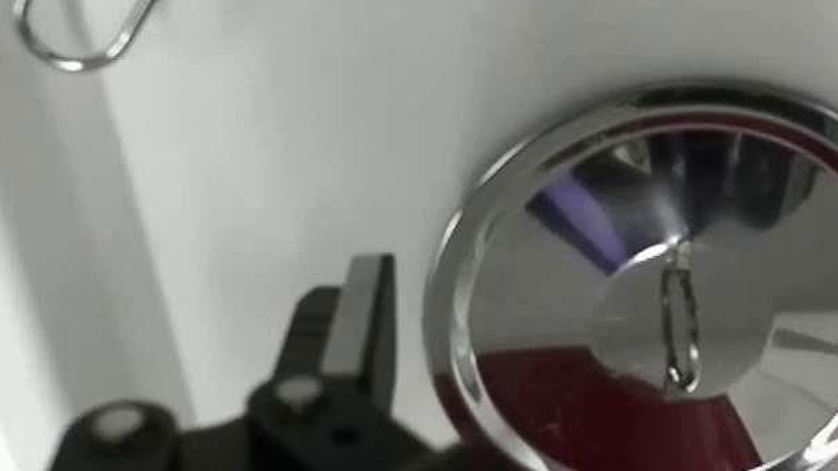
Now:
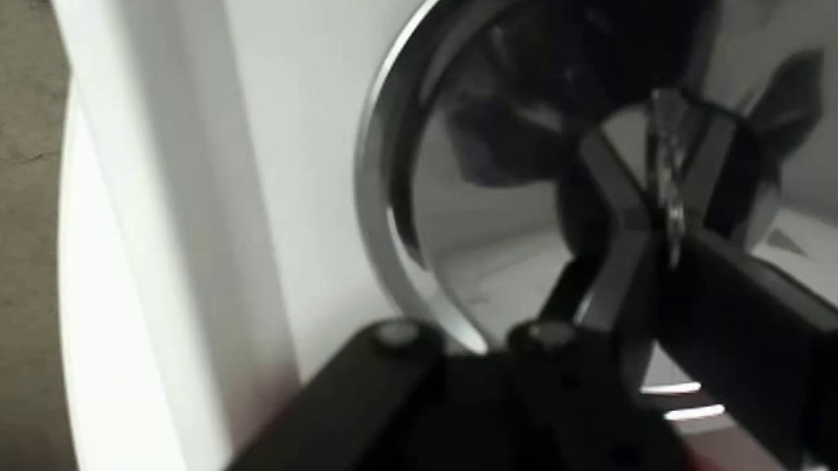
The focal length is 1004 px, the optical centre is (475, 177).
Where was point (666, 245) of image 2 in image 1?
moved
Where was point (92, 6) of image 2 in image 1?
out of view
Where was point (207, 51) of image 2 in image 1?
[119, 262]
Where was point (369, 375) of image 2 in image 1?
on the gripper
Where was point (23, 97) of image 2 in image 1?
out of view
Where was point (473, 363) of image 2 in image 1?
on the gripper
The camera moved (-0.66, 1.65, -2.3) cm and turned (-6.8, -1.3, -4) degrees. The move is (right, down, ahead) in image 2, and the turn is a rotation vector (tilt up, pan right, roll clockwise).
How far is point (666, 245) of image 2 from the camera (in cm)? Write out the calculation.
In image 1: it moved, so can't triangulate
Depth ≈ 16.3 cm
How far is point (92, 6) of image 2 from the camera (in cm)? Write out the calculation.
In image 1: out of view, so can't triangulate
Depth ≈ 19.4 cm
